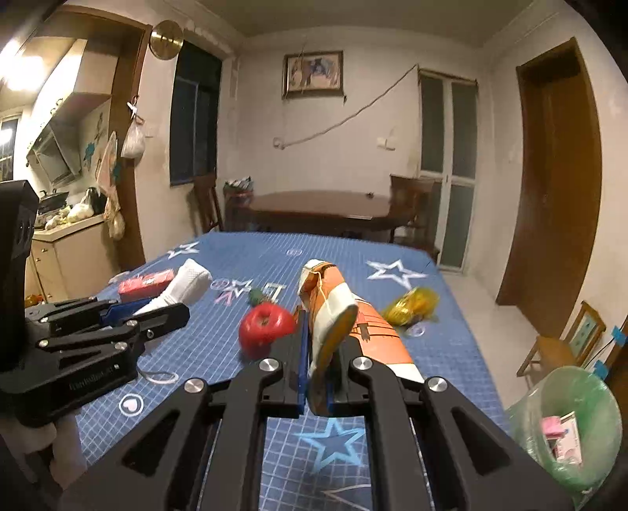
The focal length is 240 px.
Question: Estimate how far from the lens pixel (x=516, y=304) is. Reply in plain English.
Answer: The estimated depth of pixel (x=516, y=304) from the camera is 1.60m.

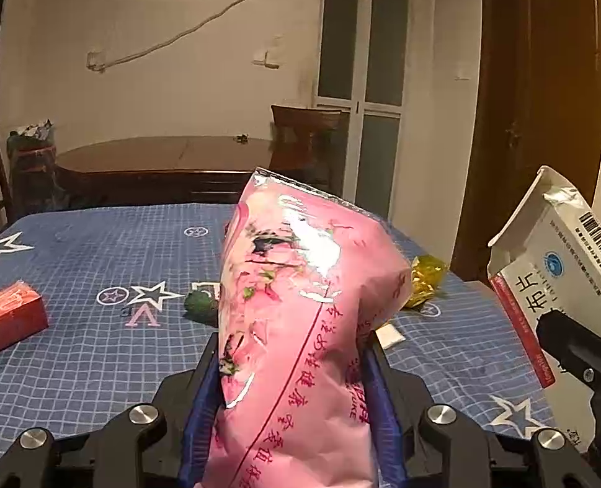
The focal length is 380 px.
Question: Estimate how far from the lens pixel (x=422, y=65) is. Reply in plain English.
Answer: The estimated depth of pixel (x=422, y=65) from the camera is 2.31m.

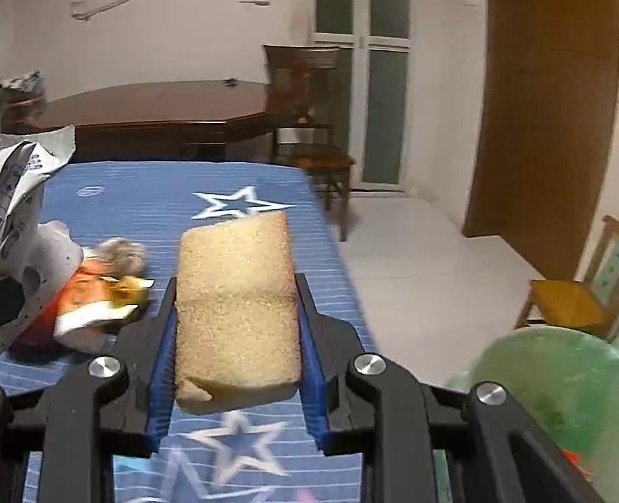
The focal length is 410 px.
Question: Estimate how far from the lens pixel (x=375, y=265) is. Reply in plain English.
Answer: The estimated depth of pixel (x=375, y=265) from the camera is 1.85m.

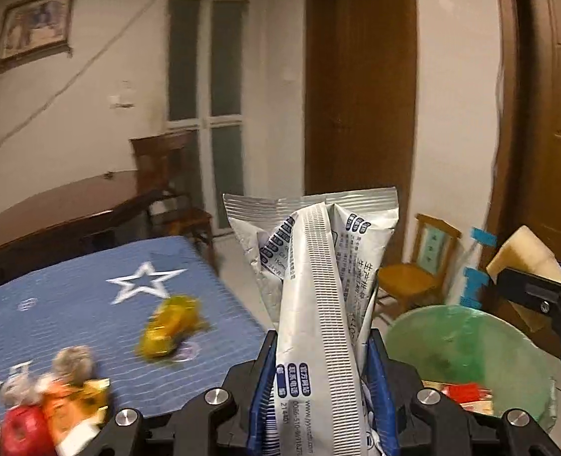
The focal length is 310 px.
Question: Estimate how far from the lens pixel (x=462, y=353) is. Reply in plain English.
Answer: The estimated depth of pixel (x=462, y=353) from the camera is 0.39m.

